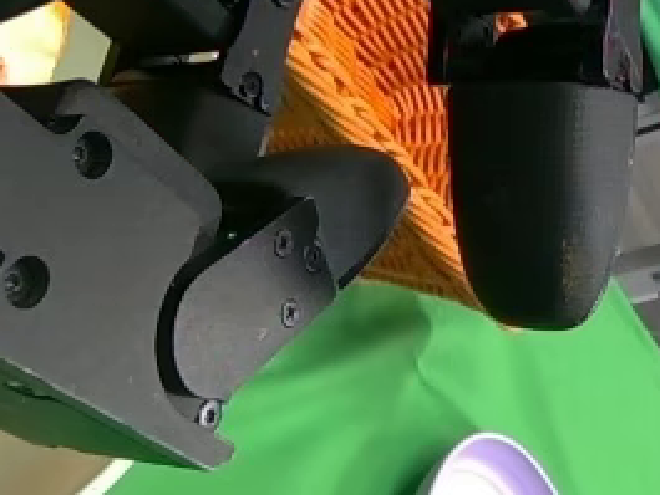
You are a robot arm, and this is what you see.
Operator: Where along the depth axis is the spot at (551, 476), counting from the camera, in centimetres? Use a full sentence.
Robot: The estimated depth of the spot at (551, 476) from the camera is 60.9 centimetres.
Operator: The spot at (287, 108) is how far from the camera, in centimetres? Use a full sentence.
Robot: The spot at (287, 108) has a depth from the camera of 35.2 centimetres.
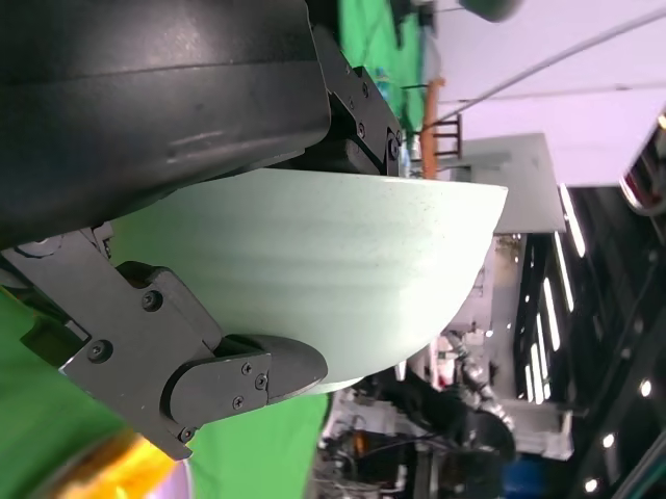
Operator: Where along the depth axis is the spot at (615, 253), counting from the camera, in centimetres? Use a full sentence.
Robot: The estimated depth of the spot at (615, 253) from the camera is 449.0 centimetres.
Operator: The spot at (32, 42) is how far from the camera, in centimetres? Use a full sentence.
Robot: The spot at (32, 42) has a depth from the camera of 6.0 centimetres.
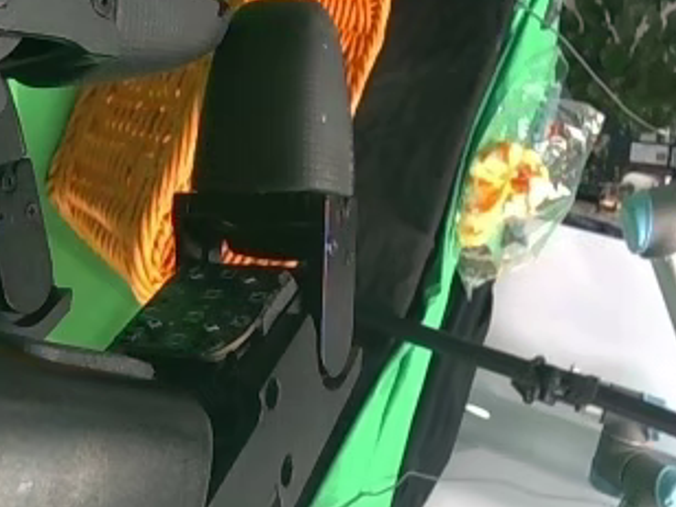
Operator: Where along the depth axis is the spot at (508, 328), counting from the camera, in centimetres? Use a full sentence.
Robot: The estimated depth of the spot at (508, 328) from the camera is 180.4 centimetres.
Operator: The spot at (499, 44) is how far from the camera, in centimetres? Use a full sentence.
Robot: The spot at (499, 44) has a depth from the camera of 106.0 centimetres.
